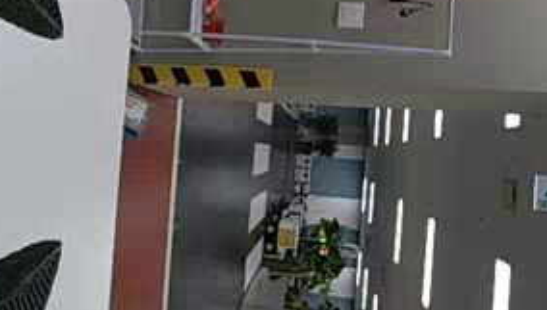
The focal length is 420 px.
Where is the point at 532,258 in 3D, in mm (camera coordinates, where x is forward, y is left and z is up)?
(3420, -1945, -785)

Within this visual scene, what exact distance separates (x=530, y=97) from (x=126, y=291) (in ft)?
7.83

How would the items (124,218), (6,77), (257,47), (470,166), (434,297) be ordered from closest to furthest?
(6,77), (257,47), (124,218), (470,166), (434,297)

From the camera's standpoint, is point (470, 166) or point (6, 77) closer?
point (6, 77)

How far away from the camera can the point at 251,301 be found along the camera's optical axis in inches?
275.42

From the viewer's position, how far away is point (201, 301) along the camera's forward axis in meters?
4.16

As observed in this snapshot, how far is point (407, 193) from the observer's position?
25.841ft

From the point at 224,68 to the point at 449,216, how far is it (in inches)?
169.90

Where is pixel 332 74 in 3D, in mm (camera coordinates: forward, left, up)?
(2083, -281, 399)

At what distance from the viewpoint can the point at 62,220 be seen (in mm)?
446

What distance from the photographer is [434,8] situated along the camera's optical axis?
2.03m

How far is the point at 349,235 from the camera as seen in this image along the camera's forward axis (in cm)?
1170.5

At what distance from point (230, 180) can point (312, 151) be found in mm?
7103

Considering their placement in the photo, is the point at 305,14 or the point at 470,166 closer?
the point at 305,14

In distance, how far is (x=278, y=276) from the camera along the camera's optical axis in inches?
358.12

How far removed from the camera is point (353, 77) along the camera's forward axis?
6.792ft

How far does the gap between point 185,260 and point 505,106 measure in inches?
102.12

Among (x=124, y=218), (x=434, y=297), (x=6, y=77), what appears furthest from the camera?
(x=434, y=297)

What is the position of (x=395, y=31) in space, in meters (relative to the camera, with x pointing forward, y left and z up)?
(2.061, -0.580, 0.596)

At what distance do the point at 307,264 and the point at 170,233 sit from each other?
253.73 inches

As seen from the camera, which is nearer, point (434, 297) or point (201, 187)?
point (201, 187)

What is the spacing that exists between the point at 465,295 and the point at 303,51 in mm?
3937

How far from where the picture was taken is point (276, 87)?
7.137ft
